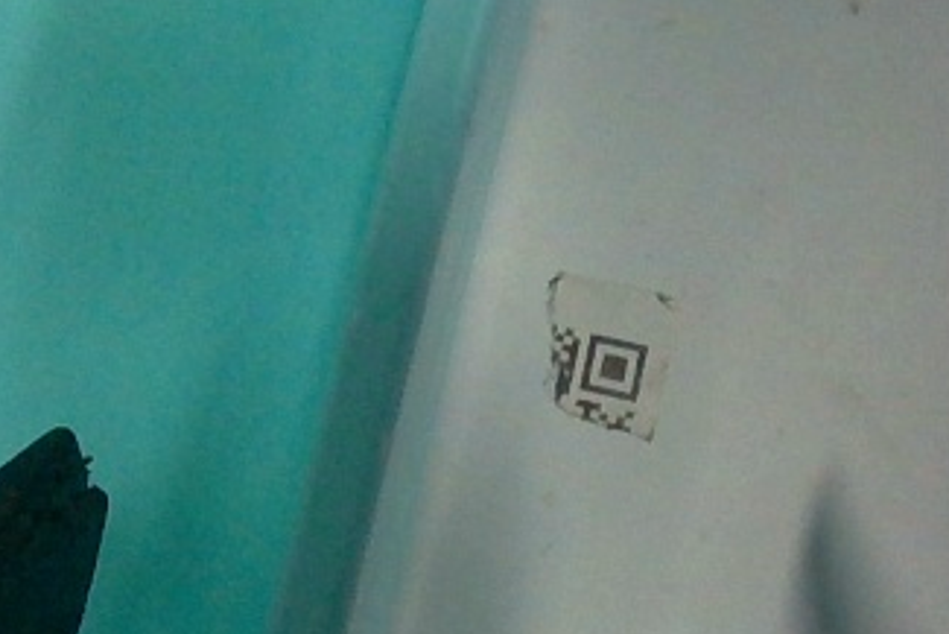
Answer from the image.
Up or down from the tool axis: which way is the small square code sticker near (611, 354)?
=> Down.
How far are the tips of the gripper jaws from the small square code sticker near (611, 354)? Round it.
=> 6 centimetres.
